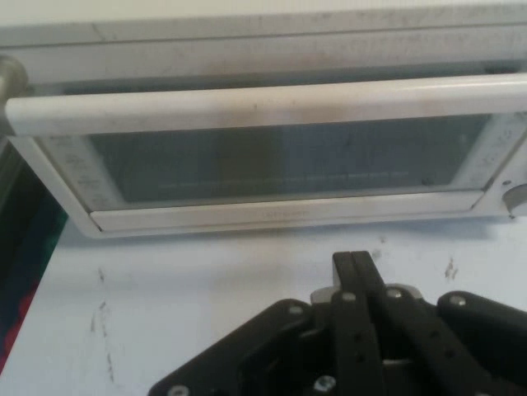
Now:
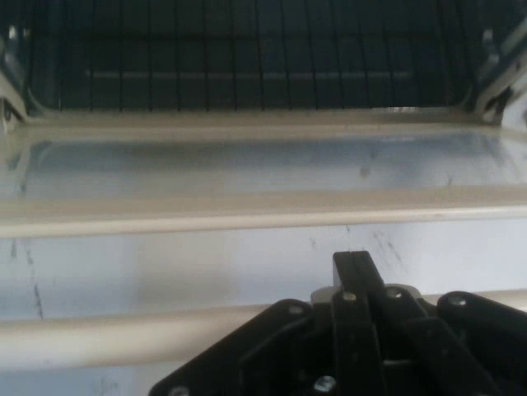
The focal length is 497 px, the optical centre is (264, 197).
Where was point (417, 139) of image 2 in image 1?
[418, 223]
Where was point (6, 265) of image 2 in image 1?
[87, 337]
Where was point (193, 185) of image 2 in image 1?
[232, 268]
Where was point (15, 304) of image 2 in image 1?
[93, 369]
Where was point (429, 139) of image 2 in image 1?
[428, 223]
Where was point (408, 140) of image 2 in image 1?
[410, 225]
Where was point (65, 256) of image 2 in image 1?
[132, 329]
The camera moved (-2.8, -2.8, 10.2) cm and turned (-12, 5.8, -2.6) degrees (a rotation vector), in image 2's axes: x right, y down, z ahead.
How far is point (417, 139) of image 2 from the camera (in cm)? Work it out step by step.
In image 1: (418, 223)
Lens distortion: small
Without the rotation = (418, 223) rotated by (12, -5.8, 2.6) degrees = (366, 125)
Disparity in x = 366 - 417 = -51 px
Pixels from centre = 366 - 264 = 102 px
Depth = (focal length × move right - pixels from centre × move ahead) / disparity = (497 × (-2.8) - 102 × 10.2) / (-51) = (-1391.6 - 1040.4) / (-51) = -2432 / (-51) = 47.7 cm
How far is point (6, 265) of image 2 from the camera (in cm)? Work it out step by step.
In image 1: (87, 337)
Lens distortion: small
Without the rotation = (87, 337) rotated by (12, -5.8, 2.6) degrees = (31, 224)
Disparity in y = 224 - 265 = -41 px
Pixels from centre = 224 - 197 = 27 px
Depth = (focal length × move down - pixels from centre × move ahead) / disparity = (497 × (-2.8) - 27 × 10.2) / (-41) = (-1391.6 - 275.4) / (-41) = -1667 / (-41) = 40.7 cm
